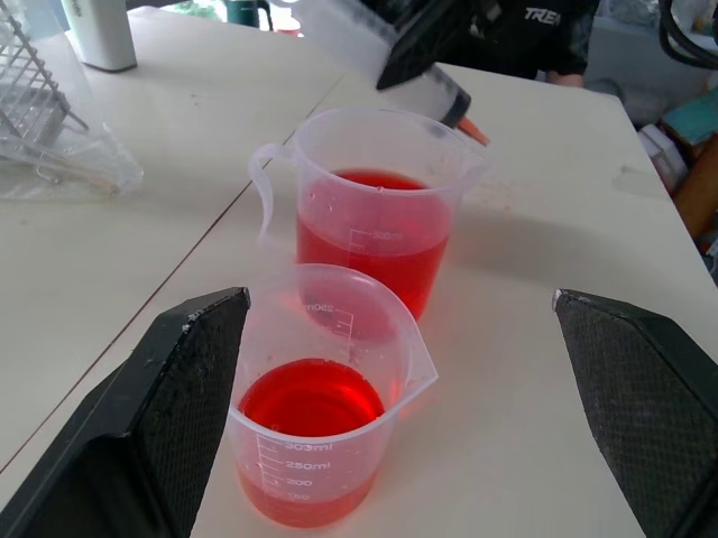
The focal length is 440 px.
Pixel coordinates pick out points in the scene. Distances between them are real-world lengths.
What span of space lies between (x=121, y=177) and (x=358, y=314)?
0.26 meters

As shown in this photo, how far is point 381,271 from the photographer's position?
227 mm

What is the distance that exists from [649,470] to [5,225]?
378mm

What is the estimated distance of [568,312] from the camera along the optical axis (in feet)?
0.31

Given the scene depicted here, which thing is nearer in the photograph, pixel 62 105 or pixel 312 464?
pixel 312 464

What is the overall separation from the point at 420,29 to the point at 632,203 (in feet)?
1.08

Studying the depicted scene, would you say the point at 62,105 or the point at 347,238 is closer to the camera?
the point at 347,238

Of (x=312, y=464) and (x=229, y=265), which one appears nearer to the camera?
(x=312, y=464)

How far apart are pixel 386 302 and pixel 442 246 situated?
81 millimetres

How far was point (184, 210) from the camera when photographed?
1.105ft

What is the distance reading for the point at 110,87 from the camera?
0.48m

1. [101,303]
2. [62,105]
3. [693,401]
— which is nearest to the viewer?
[693,401]

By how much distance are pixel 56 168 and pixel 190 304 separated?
1.089 feet

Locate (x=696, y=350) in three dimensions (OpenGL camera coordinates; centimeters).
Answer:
(5.1, -1.2, -6.6)

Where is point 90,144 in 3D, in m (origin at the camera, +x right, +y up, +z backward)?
(-0.224, 0.107, -0.365)

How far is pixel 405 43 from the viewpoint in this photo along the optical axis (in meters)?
0.20

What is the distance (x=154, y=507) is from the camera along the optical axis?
0.197 ft

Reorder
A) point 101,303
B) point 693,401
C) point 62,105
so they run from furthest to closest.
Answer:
point 62,105 → point 101,303 → point 693,401

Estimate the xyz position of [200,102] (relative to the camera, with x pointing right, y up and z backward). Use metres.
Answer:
(-0.172, 0.184, -0.477)

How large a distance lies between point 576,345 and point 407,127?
193mm

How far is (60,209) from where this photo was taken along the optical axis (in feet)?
1.05

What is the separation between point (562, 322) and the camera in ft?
0.32

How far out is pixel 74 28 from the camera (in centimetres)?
48.2
